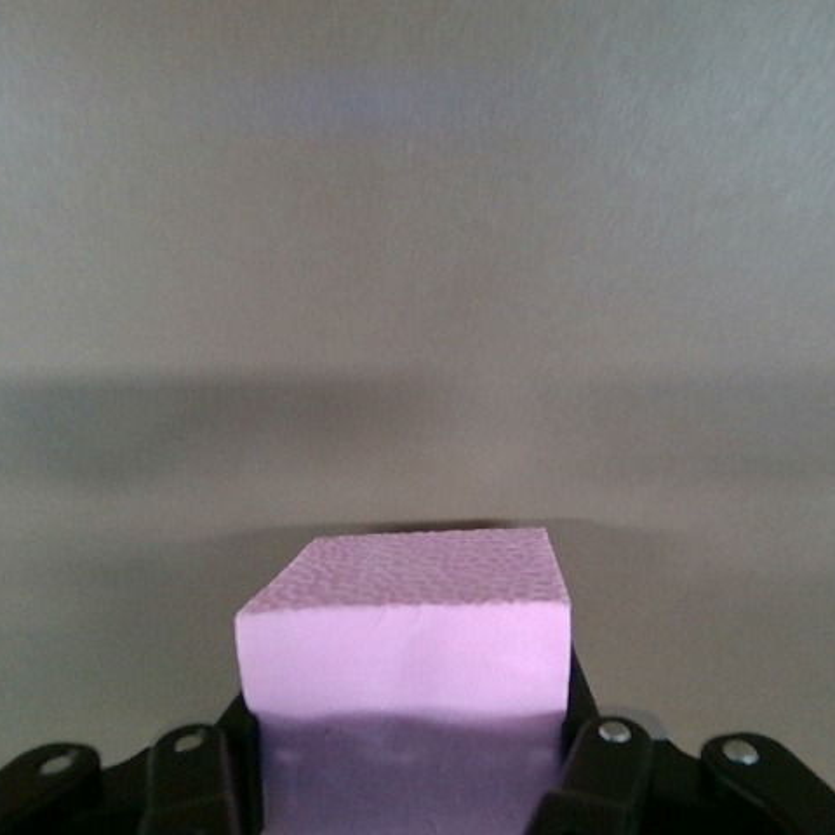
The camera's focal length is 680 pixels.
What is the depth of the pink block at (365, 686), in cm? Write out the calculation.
True size ≈ 5.8 cm
Edge pixels: (245, 691), (568, 679)
Size in the image = √((568 - 245)² + (691 - 679)²) = 323 px
Depth = focal length × true size / size in the image = 680 × 5.8 / 323 = 12.2 cm
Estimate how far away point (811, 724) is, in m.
0.203
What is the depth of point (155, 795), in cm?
9.6
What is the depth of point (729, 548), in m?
0.191
